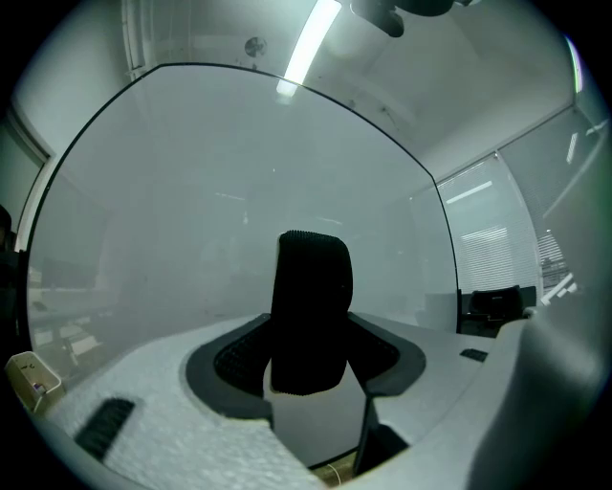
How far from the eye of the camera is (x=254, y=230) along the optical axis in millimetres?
149

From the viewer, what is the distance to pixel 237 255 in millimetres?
136

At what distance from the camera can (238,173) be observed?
154 mm

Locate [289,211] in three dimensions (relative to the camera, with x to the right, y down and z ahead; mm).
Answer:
(-21, -39, 171)

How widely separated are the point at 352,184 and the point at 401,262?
17.3 cm

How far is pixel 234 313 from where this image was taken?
0.412ft

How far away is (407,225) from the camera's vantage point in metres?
0.290

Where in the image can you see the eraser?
[312,306]

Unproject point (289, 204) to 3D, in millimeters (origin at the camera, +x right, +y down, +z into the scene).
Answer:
(-21, -49, 173)

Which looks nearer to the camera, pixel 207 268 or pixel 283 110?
pixel 207 268

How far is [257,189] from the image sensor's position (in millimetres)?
159

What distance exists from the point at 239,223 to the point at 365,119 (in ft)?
1.675

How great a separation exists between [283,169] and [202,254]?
14.3 centimetres

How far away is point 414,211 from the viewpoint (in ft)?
1.067

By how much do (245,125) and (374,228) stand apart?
0.263 meters

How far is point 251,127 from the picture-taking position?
17.5cm

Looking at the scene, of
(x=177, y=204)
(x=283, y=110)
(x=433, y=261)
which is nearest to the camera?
(x=177, y=204)
